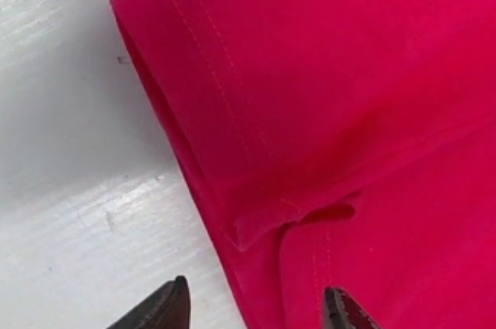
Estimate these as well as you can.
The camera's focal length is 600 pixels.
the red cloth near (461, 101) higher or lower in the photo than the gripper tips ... Higher.
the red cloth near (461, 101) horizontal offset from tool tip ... 6.9 cm to the right.
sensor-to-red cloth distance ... 21.0 cm.
